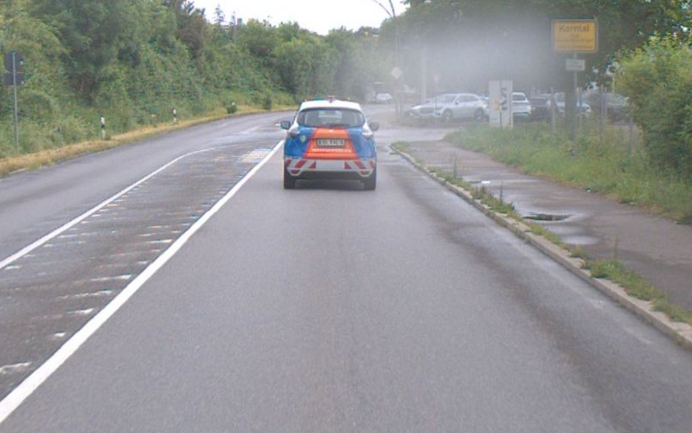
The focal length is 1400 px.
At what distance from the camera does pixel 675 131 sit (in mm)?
23842

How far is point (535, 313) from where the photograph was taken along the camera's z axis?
1041cm

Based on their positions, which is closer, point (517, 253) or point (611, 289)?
point (611, 289)

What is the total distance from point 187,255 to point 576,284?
4229mm

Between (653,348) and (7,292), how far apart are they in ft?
18.1

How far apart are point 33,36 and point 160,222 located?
4753 centimetres

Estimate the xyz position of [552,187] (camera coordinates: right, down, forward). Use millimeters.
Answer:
(3630, -484, 24493)

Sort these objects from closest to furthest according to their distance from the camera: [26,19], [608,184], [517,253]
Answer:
[517,253] < [608,184] < [26,19]

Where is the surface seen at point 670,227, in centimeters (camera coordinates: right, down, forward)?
(386, 12, 1658)

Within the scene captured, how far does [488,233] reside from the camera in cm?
1689

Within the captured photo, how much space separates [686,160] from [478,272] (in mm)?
11622

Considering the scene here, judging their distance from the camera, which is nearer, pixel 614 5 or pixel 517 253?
pixel 517 253

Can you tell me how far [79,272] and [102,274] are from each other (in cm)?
27

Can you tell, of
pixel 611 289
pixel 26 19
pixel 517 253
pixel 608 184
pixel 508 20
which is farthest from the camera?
pixel 26 19

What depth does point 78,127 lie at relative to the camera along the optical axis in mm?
58161

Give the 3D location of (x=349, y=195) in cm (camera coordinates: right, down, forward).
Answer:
(7, -35, 2431)

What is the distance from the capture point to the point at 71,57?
227 ft

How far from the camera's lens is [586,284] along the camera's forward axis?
12382mm

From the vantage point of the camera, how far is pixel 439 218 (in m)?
19.2

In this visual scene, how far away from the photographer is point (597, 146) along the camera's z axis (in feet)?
98.9

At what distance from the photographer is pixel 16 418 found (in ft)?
23.0

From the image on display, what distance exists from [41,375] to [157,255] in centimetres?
631
